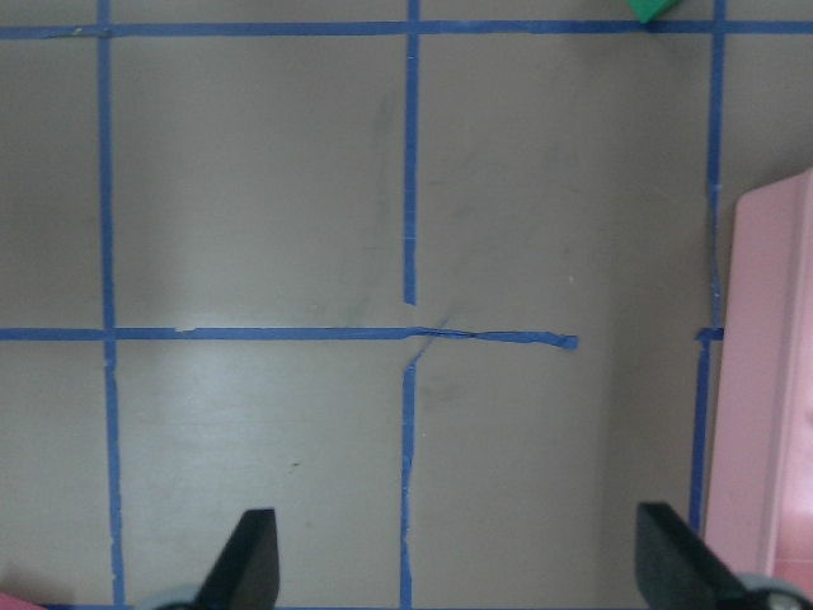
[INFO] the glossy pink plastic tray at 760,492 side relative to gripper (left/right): right
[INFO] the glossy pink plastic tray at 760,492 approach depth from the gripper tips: 23.5 cm
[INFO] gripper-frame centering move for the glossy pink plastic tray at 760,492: right by 22.6 cm / down by 9.4 cm
